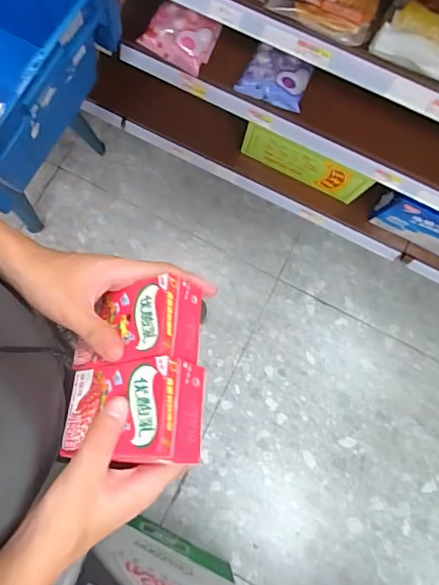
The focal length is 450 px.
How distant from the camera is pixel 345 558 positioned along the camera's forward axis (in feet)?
4.610

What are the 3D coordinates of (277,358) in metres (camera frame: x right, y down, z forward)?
(0.175, 0.198, 1.453)

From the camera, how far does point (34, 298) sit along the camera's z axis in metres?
0.347

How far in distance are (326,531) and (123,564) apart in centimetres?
64.1

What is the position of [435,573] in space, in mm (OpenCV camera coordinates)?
(585, 762, 1398)

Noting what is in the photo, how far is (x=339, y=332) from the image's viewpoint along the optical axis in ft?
4.863

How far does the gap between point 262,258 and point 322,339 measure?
1.024 ft

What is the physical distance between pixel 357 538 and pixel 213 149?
3.900ft

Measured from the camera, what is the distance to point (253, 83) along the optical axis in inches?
39.07

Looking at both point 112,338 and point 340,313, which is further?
point 340,313

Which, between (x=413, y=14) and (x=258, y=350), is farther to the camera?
(x=258, y=350)

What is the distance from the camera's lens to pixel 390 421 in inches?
57.12

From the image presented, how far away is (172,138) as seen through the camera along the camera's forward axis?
131.5 centimetres

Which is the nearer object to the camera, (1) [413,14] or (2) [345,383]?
(1) [413,14]

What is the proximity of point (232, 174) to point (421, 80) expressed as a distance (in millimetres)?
685

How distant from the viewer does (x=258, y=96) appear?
3.293 feet

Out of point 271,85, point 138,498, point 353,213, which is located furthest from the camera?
point 353,213

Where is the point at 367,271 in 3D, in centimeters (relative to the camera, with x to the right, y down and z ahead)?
(47.0, -7.3, 149.6)

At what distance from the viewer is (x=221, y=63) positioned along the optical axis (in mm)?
997

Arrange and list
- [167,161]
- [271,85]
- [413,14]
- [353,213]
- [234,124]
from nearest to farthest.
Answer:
[413,14] → [271,85] → [234,124] → [353,213] → [167,161]

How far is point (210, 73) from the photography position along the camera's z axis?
100.1cm

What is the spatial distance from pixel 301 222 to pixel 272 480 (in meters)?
0.782

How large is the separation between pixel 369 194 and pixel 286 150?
0.268m
